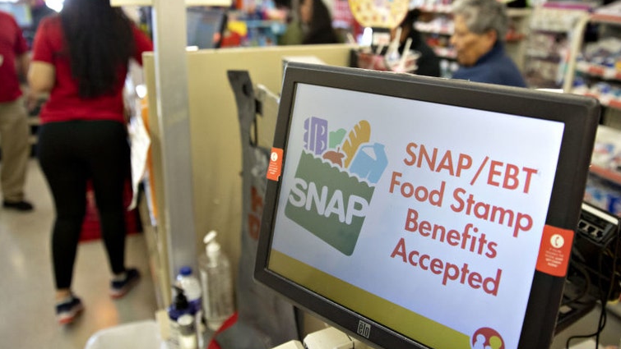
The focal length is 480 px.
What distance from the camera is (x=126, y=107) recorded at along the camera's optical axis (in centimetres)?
303

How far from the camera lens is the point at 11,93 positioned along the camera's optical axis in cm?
391

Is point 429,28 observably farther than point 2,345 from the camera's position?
Yes

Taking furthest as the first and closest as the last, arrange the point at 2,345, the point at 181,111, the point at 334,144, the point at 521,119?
the point at 2,345 → the point at 181,111 → the point at 334,144 → the point at 521,119

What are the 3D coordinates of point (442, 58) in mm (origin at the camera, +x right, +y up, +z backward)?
(1439, 1266, -5243)

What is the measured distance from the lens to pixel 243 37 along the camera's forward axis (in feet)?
13.9

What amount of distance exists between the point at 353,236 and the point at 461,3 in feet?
7.16

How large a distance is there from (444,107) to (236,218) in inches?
55.0

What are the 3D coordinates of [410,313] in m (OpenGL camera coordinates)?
(0.15, -0.21, -0.73)

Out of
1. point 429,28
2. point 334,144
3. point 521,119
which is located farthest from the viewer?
point 429,28

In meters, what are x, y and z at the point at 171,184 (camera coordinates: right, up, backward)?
(-0.45, -0.03, -1.57)

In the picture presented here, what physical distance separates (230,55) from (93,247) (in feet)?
7.68

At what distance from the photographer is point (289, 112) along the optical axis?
88cm

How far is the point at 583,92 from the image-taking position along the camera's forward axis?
118 inches

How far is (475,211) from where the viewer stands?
2.17ft

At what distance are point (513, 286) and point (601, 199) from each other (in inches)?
108

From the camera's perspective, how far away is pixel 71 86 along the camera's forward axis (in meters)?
2.18

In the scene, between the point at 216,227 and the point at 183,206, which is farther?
the point at 216,227

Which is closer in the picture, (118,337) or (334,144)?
(334,144)

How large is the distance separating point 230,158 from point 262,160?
0.60m

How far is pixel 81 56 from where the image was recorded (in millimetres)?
2067

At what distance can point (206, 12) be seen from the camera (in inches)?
104

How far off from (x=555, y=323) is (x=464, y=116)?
29 cm
